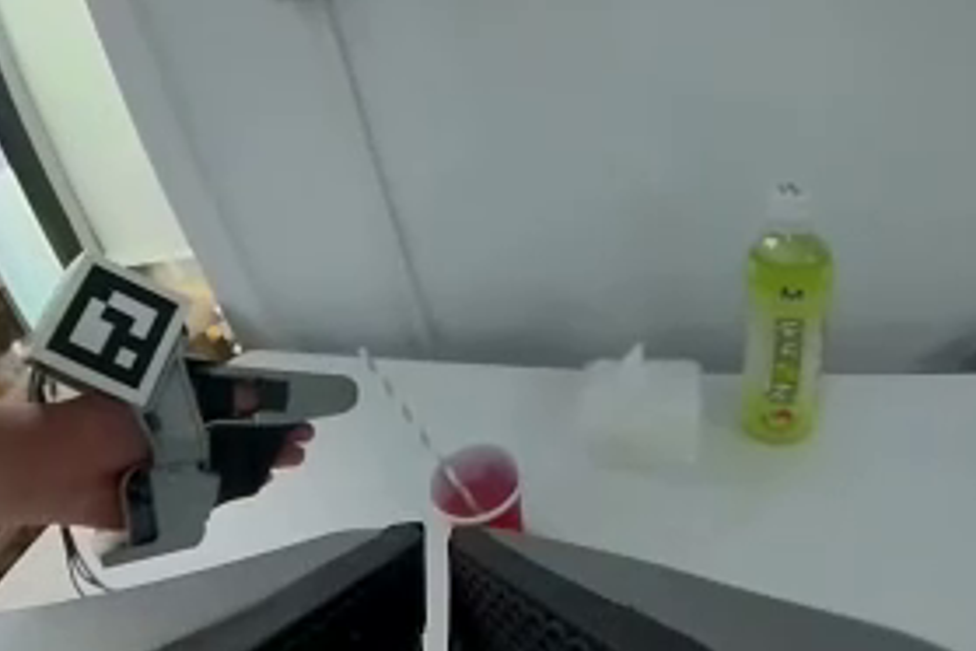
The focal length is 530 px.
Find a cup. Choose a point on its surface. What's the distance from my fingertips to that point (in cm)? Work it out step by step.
Where the fingertips would meet: pixel (405, 519), depth ≈ 10.7 cm
Cup: pixel (477, 484), depth ≈ 38.6 cm
Ahead = object depth - fingertip depth = 38.6 - 10.7 = 27.9 cm
Right of the fingertips ≈ 3.7 cm
Down from the fingertips ≈ 11.0 cm
Total distance = √(ahead² + right² + down²) = √(27.9² + 3.7² + 11.0²) = 30.2 cm
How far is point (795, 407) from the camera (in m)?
0.366
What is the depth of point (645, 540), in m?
0.359
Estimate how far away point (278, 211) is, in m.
0.730
